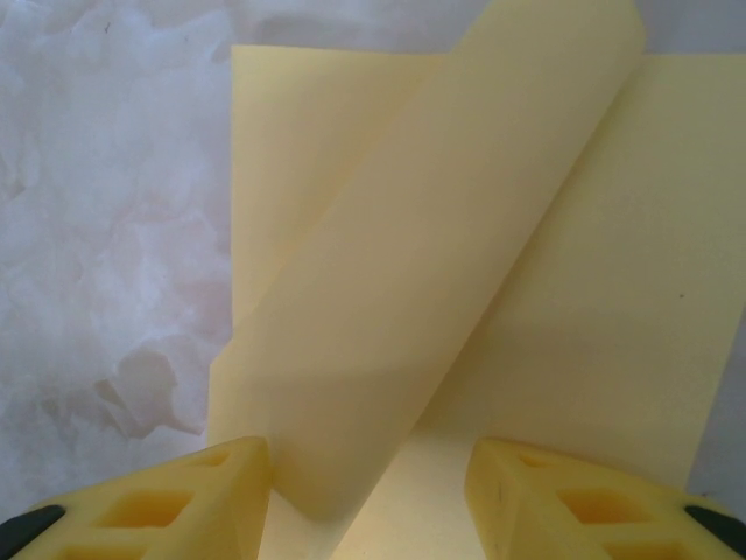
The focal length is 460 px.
where's the paper at (x=385, y=327) from the tool tip, lateral vertical and depth
(Unit: cm) No need to be exact. 0 to the right / 3 up / 1 forward
